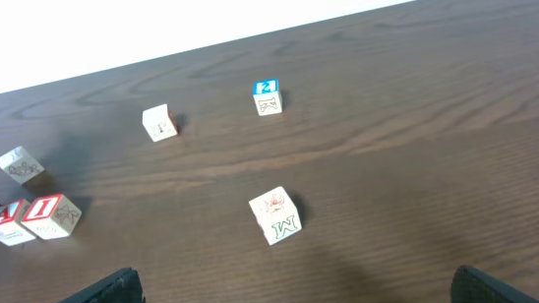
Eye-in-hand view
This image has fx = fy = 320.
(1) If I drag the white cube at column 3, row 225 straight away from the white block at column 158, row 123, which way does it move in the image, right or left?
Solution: left
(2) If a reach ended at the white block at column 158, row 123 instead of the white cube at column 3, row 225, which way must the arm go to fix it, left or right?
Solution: left
